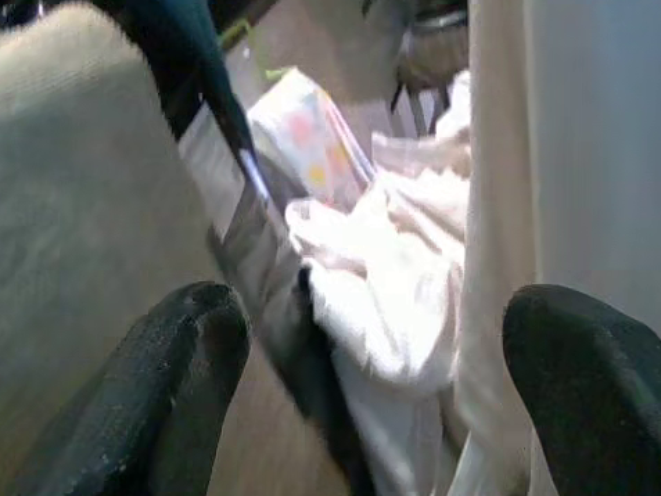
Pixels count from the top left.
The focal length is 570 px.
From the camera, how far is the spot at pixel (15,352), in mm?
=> 180
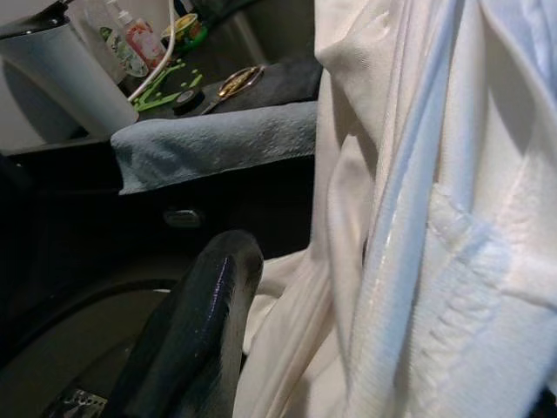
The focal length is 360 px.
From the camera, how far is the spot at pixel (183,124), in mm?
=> 265
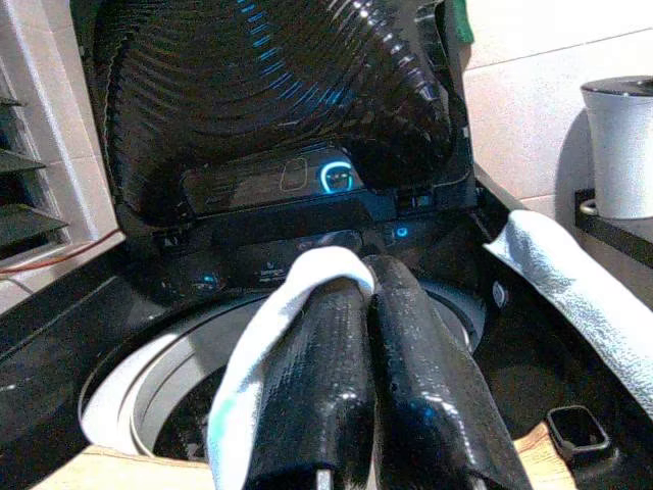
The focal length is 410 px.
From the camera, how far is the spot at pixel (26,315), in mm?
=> 503
